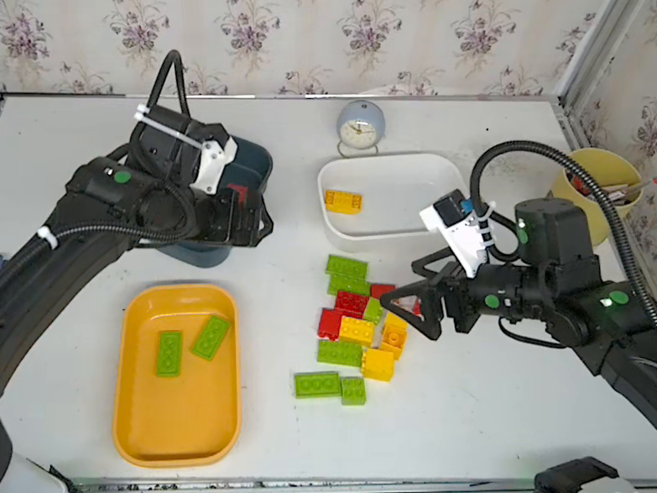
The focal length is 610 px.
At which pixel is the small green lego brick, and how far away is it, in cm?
(355, 390), 85.2 cm
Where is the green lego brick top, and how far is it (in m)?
(342, 275), 0.980 m
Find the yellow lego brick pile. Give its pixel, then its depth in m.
(378, 364), 0.865 m
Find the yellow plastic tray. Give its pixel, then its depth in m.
(179, 352), 0.908 m
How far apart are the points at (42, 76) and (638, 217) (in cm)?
116.2
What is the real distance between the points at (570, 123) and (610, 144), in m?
0.114
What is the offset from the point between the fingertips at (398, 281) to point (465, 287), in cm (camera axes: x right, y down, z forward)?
5.5, -1.1, -8.8
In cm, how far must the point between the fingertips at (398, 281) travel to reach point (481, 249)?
11.9
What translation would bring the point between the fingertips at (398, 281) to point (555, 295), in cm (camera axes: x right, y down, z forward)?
12.0, -1.8, -15.9
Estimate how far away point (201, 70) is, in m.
1.243
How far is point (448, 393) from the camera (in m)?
0.873
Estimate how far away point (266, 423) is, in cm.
84.3
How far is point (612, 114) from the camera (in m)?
1.193
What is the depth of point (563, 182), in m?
0.926
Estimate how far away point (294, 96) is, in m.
1.279
